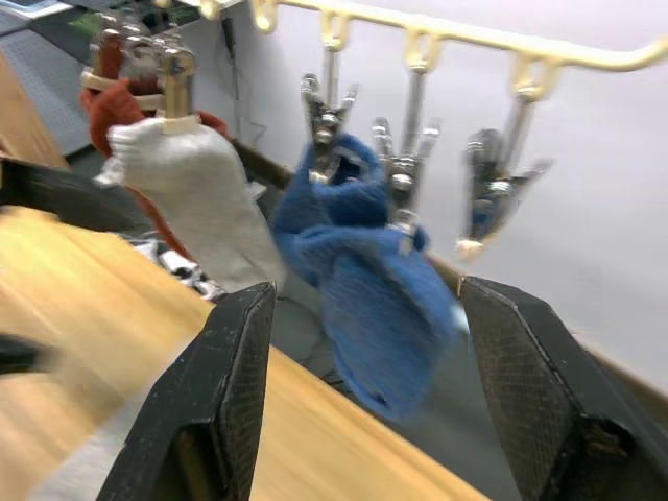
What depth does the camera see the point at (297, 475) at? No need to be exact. 30 cm
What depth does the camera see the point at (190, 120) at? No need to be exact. 25 cm
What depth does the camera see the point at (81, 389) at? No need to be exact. 34 cm
